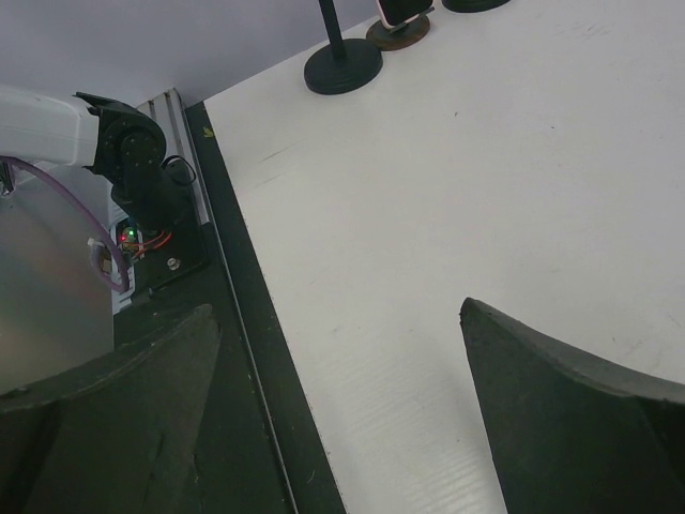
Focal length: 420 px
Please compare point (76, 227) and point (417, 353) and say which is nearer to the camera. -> Between point (417, 353) and point (76, 227), the nearer to the camera turns out to be point (417, 353).
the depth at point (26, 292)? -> In this image, the depth of point (26, 292) is roughly 50.1 cm.
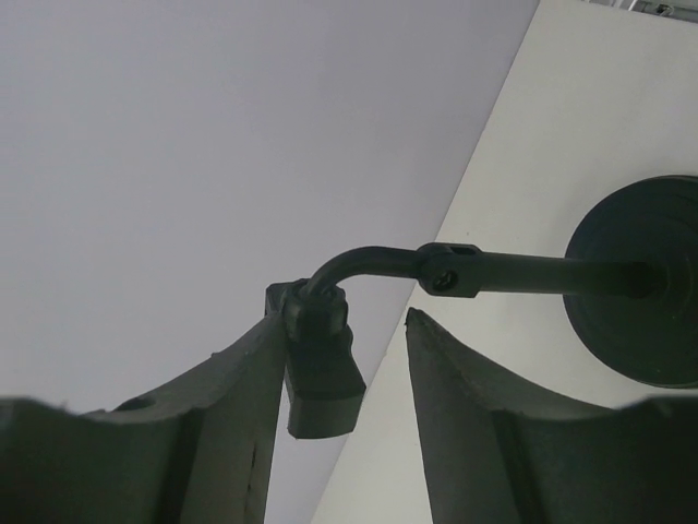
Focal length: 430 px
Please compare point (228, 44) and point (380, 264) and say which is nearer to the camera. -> Between point (380, 264) and point (228, 44), the nearer to the camera turns out to be point (380, 264).
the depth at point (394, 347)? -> In this image, the depth of point (394, 347) is roughly 53.3 cm.
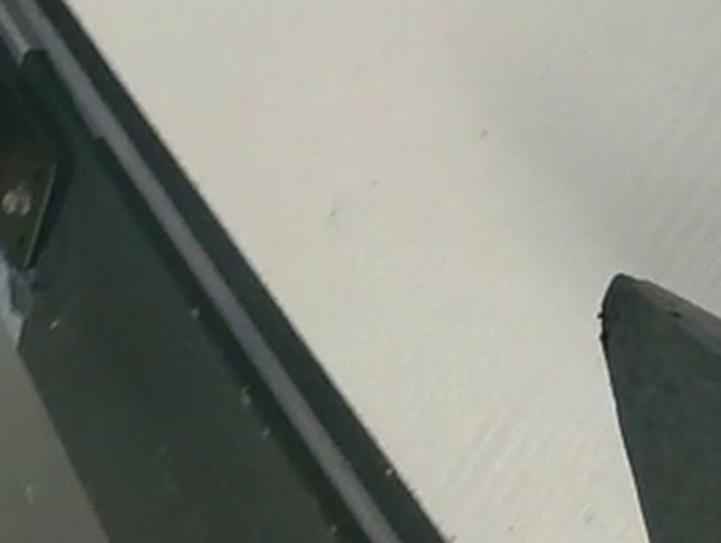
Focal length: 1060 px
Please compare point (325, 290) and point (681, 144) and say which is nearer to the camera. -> Between point (681, 144) and point (325, 290), the nearer to the camera turns out to be point (681, 144).
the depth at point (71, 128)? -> In this image, the depth of point (71, 128) is roughly 43.8 cm.
